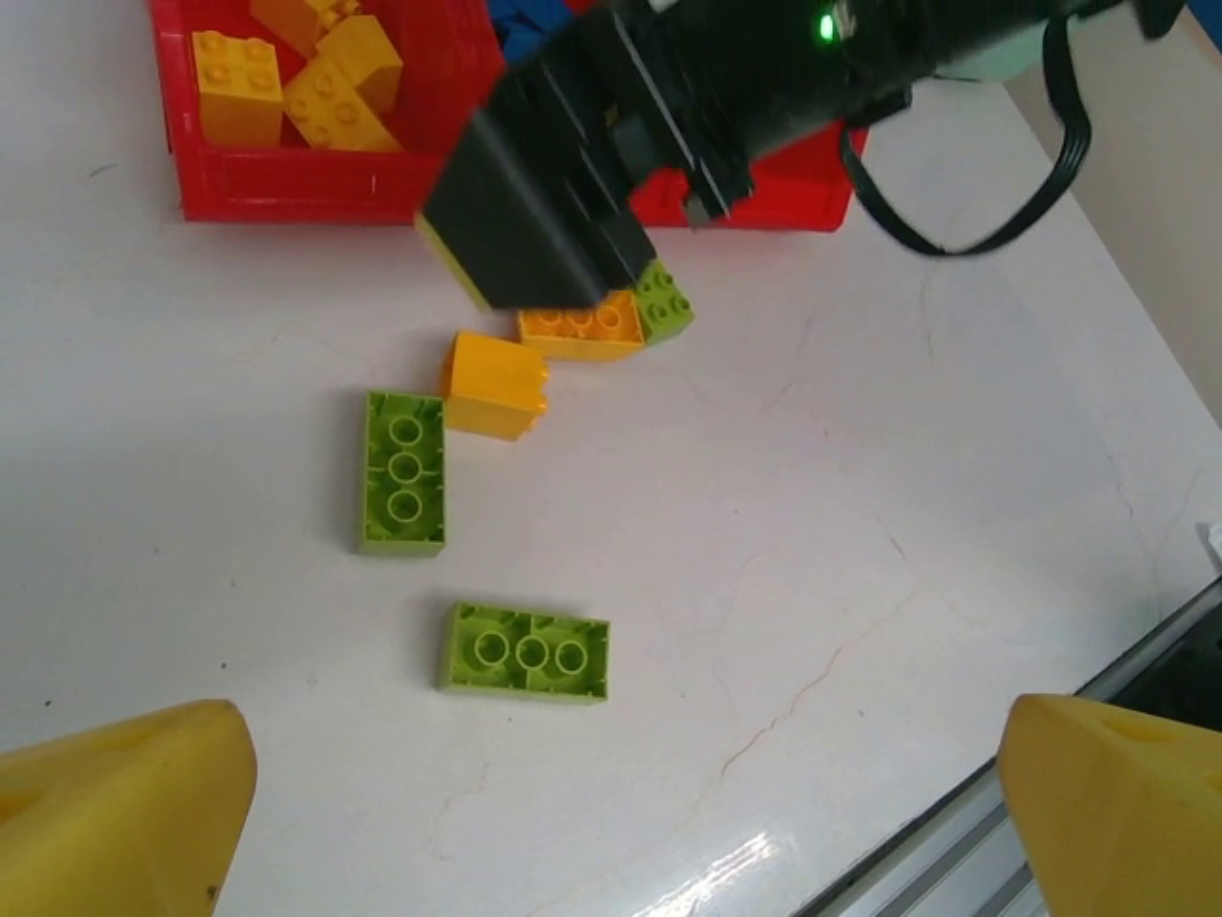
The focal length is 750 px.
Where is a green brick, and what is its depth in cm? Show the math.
Location: (503, 650)
Endpoints: (522, 695), (531, 611)
Span in the image = √((531 - 522)² + (695 - 611)²) = 84 px
True span ≈ 3.1 cm
Depth = focal length · true span / span in the image = 750 · 3.1 / 84 = 27.7 cm
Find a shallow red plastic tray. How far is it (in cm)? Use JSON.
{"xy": [294, 182], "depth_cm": 30.2}
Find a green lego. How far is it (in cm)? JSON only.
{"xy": [663, 306], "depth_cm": 38.4}
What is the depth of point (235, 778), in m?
0.091
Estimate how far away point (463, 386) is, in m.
0.308
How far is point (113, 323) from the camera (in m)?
0.288
